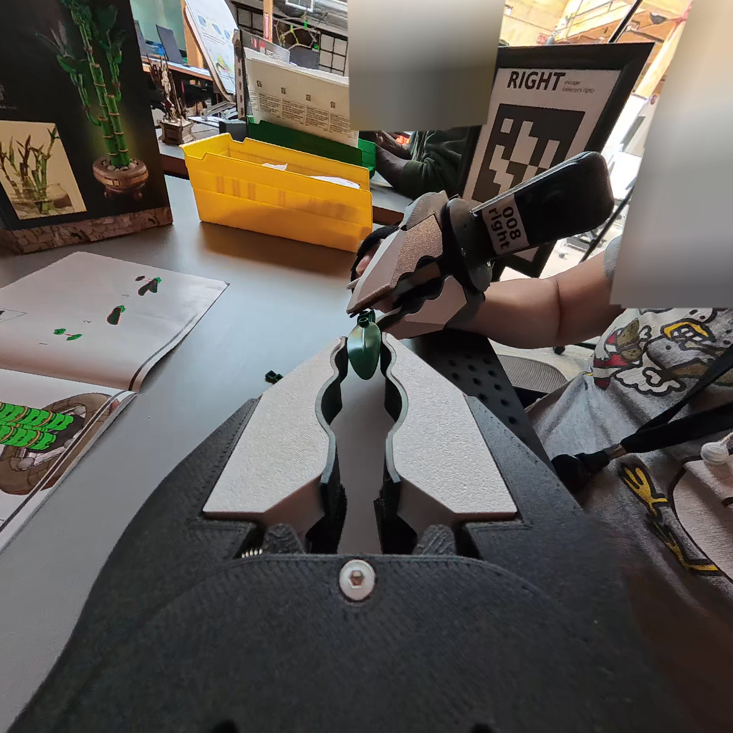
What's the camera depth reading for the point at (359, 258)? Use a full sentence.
The estimated depth of the point at (359, 258) from the camera is 23.4 cm.
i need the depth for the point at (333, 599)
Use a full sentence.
Looking through the camera, the point at (333, 599) is about 4.8 cm away.
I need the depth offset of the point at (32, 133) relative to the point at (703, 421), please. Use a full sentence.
The point at (32, 133) is more remote from the camera than the point at (703, 421) by 9.8 cm.
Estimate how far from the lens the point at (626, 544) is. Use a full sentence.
The range from the camera to the point at (626, 544) is 22.7 cm.
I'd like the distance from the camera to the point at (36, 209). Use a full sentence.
The distance between the lens and the point at (36, 209) is 33.1 cm.
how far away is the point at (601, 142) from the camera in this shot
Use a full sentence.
The distance between the lens and the point at (601, 142) is 44.9 cm.
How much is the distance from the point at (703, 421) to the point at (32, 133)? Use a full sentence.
A string stretched from the point at (703, 421) to the point at (32, 133) would measure 62.9 cm.
